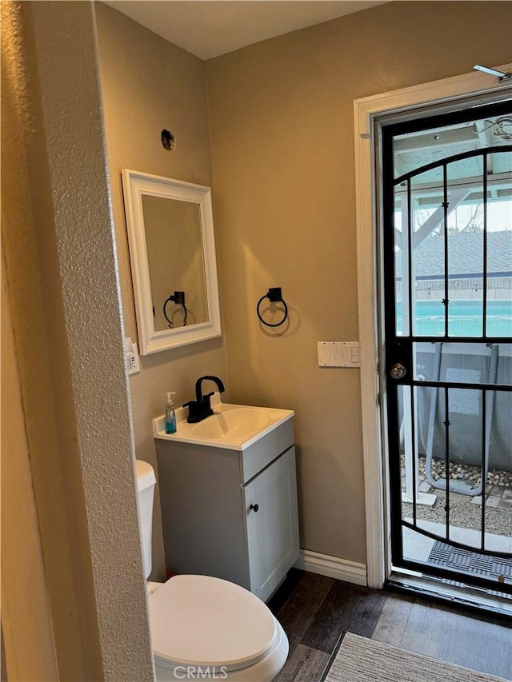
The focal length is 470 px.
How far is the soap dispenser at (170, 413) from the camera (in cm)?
203.9
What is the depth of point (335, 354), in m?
2.166
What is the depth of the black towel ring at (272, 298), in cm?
227.7
